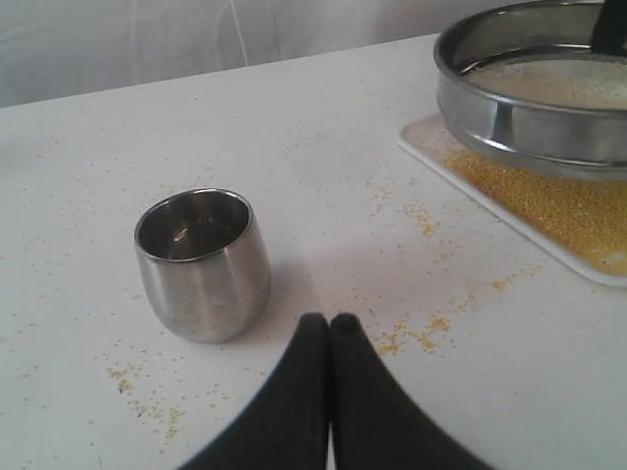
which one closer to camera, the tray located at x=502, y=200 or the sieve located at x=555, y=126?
sieve
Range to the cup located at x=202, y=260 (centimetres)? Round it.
26
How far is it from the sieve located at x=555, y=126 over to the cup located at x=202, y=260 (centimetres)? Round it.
22
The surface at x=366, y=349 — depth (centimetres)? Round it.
10
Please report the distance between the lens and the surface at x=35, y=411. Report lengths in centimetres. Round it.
29
